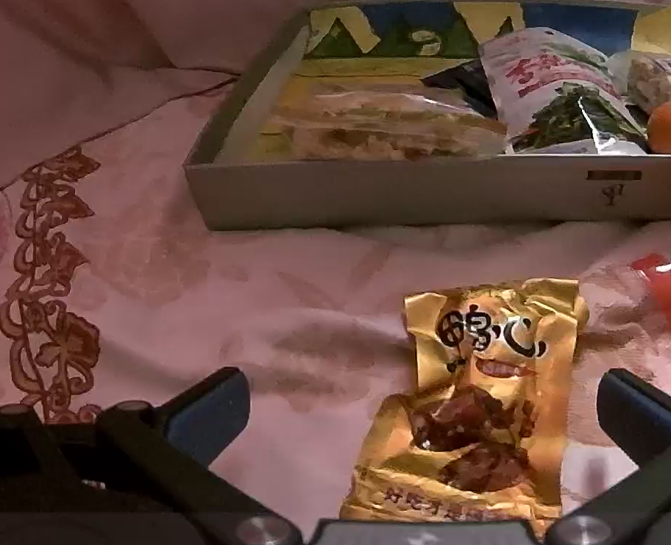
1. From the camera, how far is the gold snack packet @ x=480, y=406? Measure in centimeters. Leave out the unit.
15.9
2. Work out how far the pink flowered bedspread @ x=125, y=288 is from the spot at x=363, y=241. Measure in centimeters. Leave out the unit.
10.5
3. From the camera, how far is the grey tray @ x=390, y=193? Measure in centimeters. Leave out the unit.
22.4
